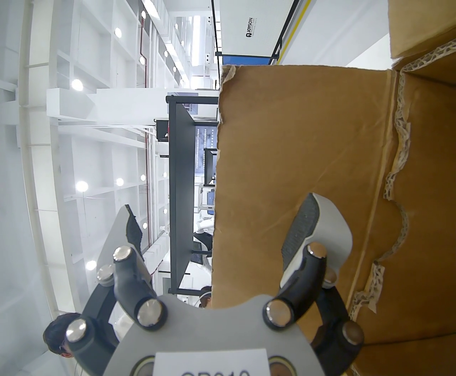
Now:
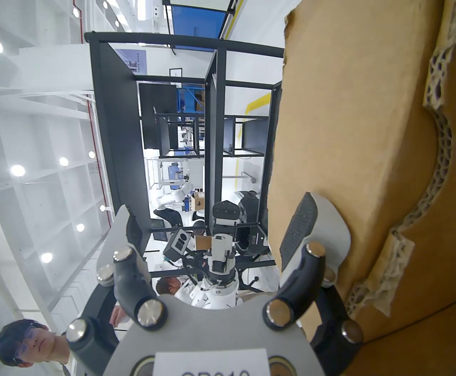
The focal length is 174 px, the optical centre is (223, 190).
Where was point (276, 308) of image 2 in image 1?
on the gripper
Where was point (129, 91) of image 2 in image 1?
[190, 134]
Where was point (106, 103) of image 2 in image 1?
[175, 146]
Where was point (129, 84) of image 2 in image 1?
[190, 128]
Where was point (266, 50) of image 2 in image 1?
hidden
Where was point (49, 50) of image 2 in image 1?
[120, 91]
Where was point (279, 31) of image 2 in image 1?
hidden
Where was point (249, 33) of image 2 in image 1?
hidden
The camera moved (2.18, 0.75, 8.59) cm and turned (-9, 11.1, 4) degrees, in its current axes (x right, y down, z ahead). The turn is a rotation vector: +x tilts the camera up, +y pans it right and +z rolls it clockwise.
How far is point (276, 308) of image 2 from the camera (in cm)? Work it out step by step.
In image 1: it moves with the camera, so can't triangulate
Depth by eye ≈ 5.6 cm
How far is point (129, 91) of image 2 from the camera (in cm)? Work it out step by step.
In image 1: (190, 134)
Lens distortion: too large to triangulate
Depth by eye ≈ 62.6 cm
